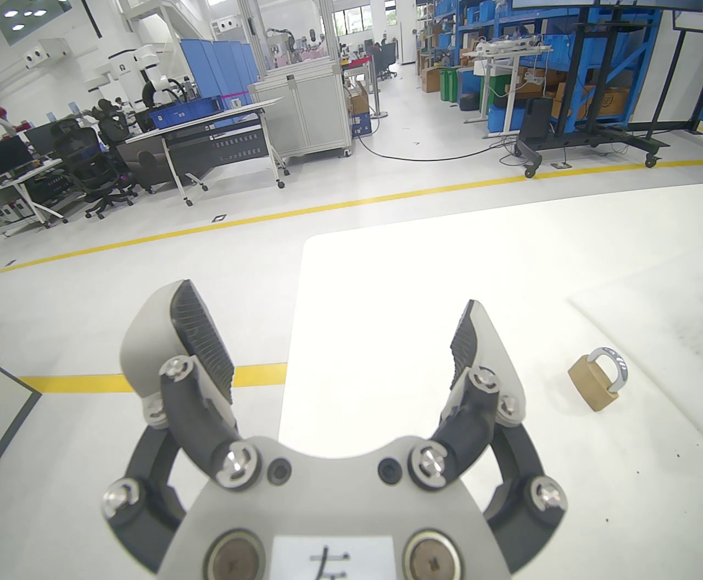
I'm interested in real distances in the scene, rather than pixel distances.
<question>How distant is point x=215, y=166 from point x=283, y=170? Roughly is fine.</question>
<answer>Close to 0.74 meters.</answer>
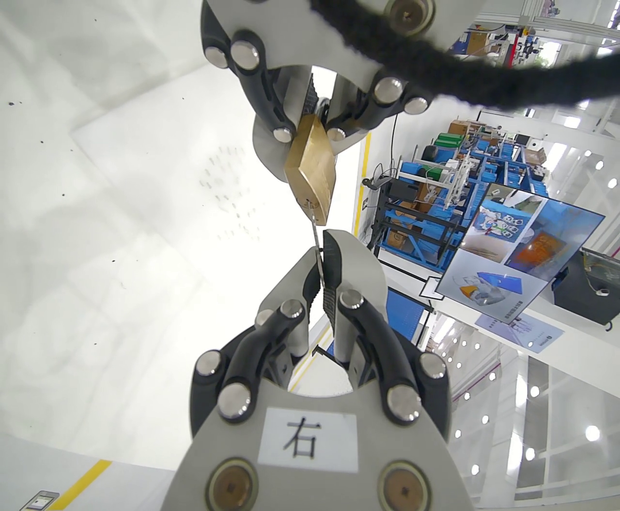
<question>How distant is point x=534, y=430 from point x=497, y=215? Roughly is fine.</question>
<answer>Close to 6.07 meters.</answer>
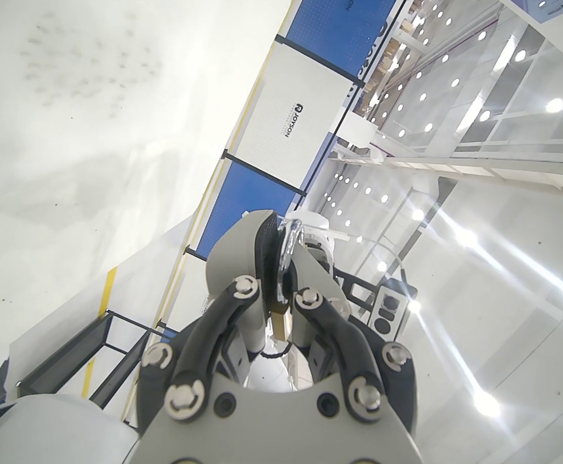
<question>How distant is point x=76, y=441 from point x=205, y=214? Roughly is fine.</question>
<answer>Close to 3.37 meters.</answer>
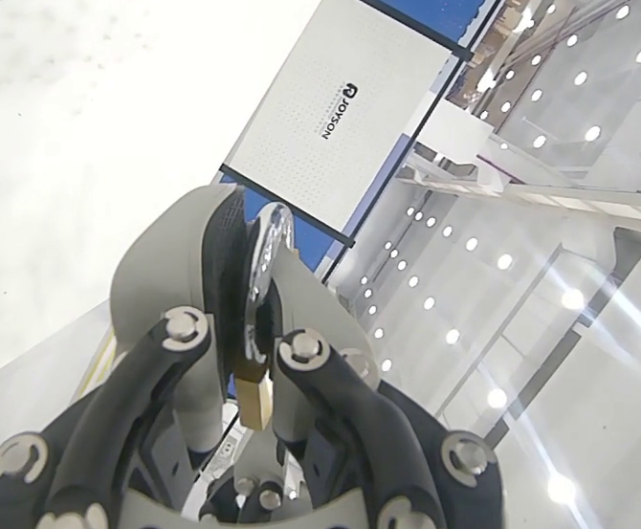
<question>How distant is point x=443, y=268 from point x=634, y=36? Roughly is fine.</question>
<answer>Close to 5.31 meters.</answer>
